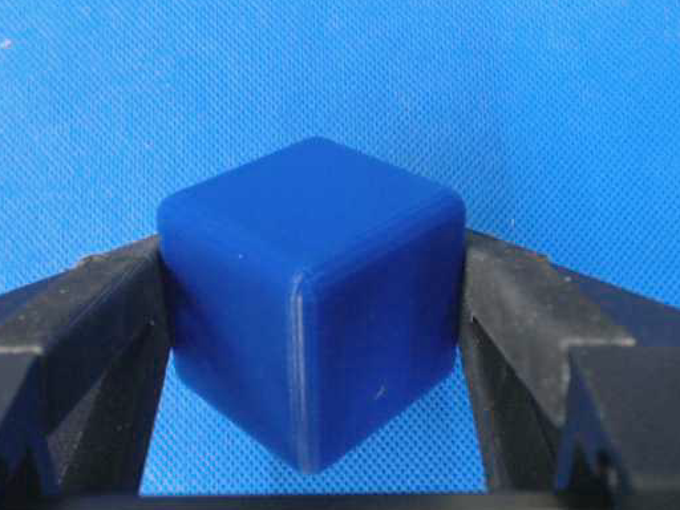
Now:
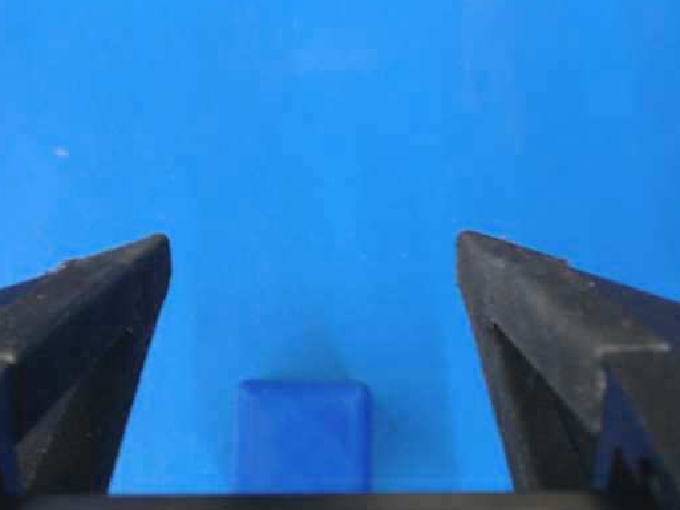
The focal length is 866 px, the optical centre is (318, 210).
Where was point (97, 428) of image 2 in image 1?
on the gripper
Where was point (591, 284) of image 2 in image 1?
on the gripper
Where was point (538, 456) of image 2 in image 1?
on the gripper
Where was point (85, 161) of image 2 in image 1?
[50, 61]
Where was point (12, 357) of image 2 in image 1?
on the gripper
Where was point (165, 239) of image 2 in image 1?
moved
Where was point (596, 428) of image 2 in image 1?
on the gripper
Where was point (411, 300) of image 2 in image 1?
hidden
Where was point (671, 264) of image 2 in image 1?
out of view
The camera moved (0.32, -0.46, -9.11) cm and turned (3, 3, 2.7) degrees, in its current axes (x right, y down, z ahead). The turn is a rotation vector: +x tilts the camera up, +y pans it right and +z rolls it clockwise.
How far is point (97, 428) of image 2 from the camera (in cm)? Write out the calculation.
Match in image 1: it moves with the camera, so can't triangulate
Depth ≈ 12.4 cm
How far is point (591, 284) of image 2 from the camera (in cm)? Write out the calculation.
Match in image 1: it moves with the camera, so can't triangulate
Depth ≈ 11.7 cm
